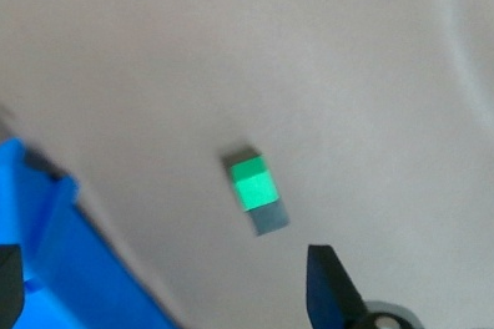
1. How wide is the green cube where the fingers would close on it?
The breadth of the green cube is about 1.6 inches.
